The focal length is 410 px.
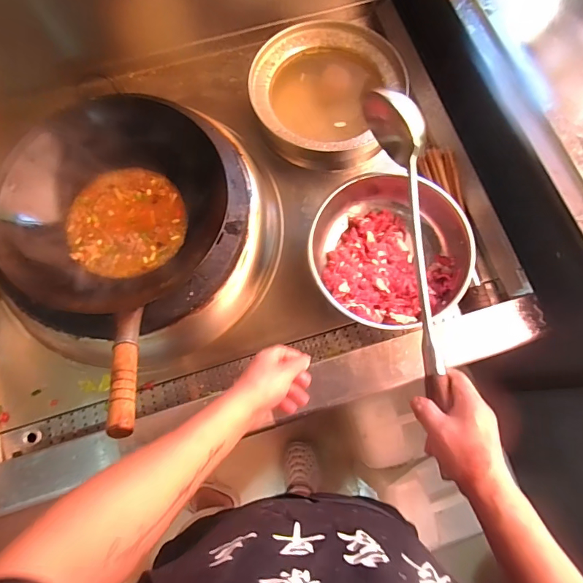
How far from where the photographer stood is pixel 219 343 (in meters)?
0.747

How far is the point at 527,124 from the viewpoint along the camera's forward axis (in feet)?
2.329

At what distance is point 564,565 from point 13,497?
741mm

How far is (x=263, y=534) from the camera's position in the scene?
0.341 metres

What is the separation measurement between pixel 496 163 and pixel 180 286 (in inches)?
28.36

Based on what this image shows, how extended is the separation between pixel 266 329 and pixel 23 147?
50.5 centimetres

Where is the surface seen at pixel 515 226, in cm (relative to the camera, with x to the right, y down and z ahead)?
(46.8, -13.5, 86.2)

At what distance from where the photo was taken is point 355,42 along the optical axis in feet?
2.799

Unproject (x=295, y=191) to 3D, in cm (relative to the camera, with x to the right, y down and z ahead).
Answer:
(0.8, -20.8, 85.5)

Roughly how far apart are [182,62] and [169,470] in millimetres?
850

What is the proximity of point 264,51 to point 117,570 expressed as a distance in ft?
2.885

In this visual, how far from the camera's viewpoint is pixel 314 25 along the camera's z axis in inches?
33.64

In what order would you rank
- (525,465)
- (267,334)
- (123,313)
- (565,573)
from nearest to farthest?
1. (565,573)
2. (123,313)
3. (267,334)
4. (525,465)

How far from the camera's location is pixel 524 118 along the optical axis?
71.3cm

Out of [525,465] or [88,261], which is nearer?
[88,261]

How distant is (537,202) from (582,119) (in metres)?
0.274

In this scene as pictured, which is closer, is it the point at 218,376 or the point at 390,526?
the point at 390,526

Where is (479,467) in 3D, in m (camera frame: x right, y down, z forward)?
(0.188, 0.176, 0.412)

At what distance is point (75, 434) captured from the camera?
0.691 meters

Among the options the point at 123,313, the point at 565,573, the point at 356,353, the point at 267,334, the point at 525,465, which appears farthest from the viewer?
the point at 525,465

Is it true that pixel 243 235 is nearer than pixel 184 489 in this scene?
No

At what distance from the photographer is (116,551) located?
33.7 centimetres

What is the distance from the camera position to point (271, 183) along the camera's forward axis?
816mm
